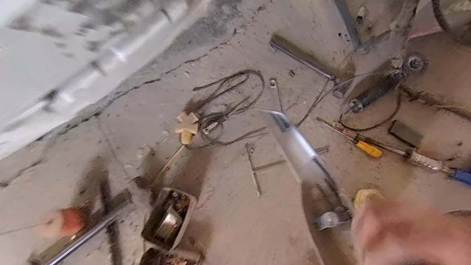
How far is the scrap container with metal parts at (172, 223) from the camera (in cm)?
79.3
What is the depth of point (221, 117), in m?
0.907
